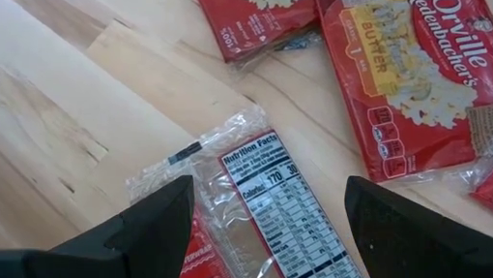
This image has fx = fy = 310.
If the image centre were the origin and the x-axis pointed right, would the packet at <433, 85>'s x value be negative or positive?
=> Positive
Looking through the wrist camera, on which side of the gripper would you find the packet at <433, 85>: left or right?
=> Right
